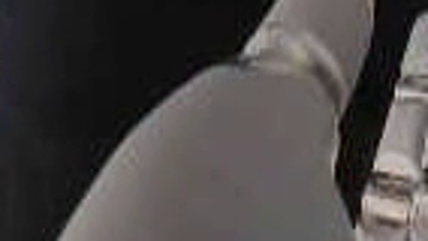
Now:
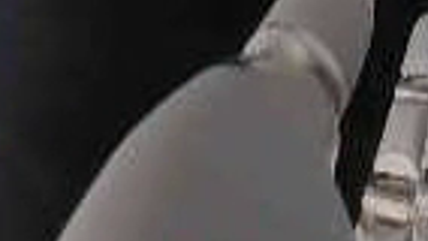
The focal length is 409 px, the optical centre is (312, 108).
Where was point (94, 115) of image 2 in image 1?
[101, 93]
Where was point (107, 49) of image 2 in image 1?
[114, 27]
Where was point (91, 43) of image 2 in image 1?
[99, 21]
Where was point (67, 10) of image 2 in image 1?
out of view
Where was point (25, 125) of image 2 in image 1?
[32, 100]
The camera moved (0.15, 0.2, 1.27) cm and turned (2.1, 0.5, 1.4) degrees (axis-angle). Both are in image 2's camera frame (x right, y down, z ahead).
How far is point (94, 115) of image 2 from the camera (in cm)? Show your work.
Same point in image 1: (101, 93)
Lens distortion: too large to triangulate
Depth by eye ~ 83.2 cm
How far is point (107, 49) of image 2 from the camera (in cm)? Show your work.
Same point in image 1: (114, 27)
Lens distortion: too large to triangulate
Depth by eye ~ 85.5 cm
